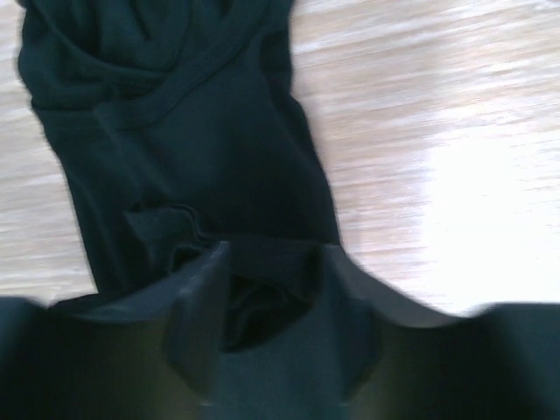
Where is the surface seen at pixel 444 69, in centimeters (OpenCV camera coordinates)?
(7.7, -6.6, 16.1)

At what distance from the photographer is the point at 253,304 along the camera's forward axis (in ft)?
0.617

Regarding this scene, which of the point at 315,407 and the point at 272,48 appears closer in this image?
the point at 272,48

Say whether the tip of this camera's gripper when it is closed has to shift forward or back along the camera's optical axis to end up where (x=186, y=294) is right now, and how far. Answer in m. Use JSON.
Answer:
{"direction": "back", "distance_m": 0.063}

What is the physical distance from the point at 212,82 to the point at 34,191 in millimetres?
146

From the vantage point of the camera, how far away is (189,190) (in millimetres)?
189

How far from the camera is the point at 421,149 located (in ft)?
0.560

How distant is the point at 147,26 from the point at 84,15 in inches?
1.37

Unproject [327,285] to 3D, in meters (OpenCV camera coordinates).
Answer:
(0.018, 0.030, 0.134)

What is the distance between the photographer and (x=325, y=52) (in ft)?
0.556

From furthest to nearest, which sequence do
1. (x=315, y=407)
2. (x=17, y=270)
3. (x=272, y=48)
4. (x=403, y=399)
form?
(x=17, y=270), (x=315, y=407), (x=272, y=48), (x=403, y=399)

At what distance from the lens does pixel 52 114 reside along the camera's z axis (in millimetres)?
194

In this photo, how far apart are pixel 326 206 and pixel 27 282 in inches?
8.68

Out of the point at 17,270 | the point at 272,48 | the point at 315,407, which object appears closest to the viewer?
the point at 272,48

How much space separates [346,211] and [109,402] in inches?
5.87

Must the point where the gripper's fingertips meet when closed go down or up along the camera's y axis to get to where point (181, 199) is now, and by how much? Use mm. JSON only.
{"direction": "up", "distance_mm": 24}

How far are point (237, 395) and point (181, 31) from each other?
209 millimetres

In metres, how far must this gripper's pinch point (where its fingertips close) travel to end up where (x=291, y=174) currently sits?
0.046

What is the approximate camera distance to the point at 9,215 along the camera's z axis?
0.232 meters

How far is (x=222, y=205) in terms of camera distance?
18.9 centimetres

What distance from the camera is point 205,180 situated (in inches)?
7.35

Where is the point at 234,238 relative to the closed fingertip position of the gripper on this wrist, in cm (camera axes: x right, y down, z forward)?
(-2.3, -0.2, 3.6)

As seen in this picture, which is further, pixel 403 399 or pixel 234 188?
pixel 234 188

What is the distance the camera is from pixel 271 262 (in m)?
0.179

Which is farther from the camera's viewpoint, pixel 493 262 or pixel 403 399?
pixel 493 262

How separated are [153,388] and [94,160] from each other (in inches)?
6.85

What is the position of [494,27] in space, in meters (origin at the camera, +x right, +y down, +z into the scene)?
(0.096, -0.082, 0.153)
